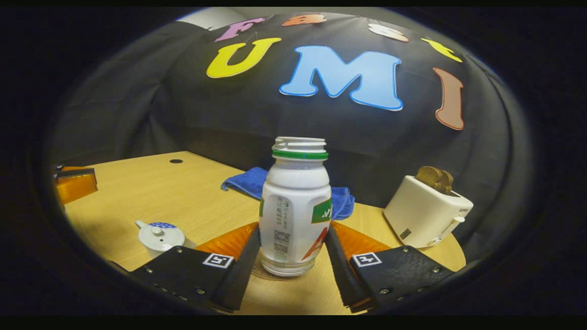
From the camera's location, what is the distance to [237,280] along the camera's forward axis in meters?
0.061

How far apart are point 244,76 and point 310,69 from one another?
0.787ft

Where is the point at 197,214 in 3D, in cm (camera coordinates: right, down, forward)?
(-17.2, 9.8, 24.8)

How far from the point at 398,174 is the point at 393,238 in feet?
0.684

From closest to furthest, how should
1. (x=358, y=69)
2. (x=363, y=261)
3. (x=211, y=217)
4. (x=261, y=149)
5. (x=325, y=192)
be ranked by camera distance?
(x=363, y=261)
(x=325, y=192)
(x=211, y=217)
(x=358, y=69)
(x=261, y=149)

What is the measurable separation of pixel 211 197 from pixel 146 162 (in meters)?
0.353

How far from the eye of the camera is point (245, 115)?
20.82 inches

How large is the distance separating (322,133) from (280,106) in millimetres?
163

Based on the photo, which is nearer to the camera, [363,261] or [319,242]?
[363,261]

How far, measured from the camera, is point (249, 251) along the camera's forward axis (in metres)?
0.092

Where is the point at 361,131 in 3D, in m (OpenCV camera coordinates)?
(0.185, -0.105, 0.418)

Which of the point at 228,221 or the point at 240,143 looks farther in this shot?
the point at 240,143

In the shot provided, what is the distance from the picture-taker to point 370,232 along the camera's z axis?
298 mm

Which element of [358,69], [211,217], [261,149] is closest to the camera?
[211,217]

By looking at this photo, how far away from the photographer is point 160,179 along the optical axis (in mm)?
334

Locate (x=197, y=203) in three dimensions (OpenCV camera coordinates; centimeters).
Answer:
(-19.3, 8.5, 28.4)

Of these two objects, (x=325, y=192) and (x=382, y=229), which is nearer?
(x=325, y=192)

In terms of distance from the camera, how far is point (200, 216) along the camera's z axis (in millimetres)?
246

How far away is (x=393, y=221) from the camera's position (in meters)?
0.327

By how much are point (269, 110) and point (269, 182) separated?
1.451 ft

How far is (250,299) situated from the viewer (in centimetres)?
11.1

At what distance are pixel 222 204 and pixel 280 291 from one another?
0.763 feet

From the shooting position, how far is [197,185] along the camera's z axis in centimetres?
36.3
